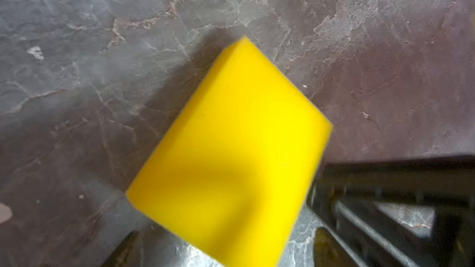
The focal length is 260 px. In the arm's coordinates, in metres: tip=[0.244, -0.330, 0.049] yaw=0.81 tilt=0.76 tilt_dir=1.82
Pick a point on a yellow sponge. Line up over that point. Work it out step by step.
Yellow sponge: pixel (221, 182)
Where the gripper would land: (210, 233)
Gap right in the image: about 0.005 m
Gap up in the image: about 0.018 m
Image right, in the arm's axes = (cos(yaw), sin(yaw)) = (cos(0.81), sin(0.81)) = (0.689, 0.724)
Image up, in the arm's axes = (-sin(yaw), cos(yaw)) = (-0.724, 0.689)
Move = gap right * image right + gap up * image up = 0.005 * (0.689, 0.724) + 0.018 * (-0.724, 0.689) = (-0.010, 0.016) m
New position = tip + move = (0.244, -0.330) + (-0.010, 0.016) = (0.234, -0.314) m
Length of the move = sqrt((-0.010)^2 + 0.016^2) = 0.019 m
Lined up before moving (within 0.02 m)? 0.019 < 0.02, so yes
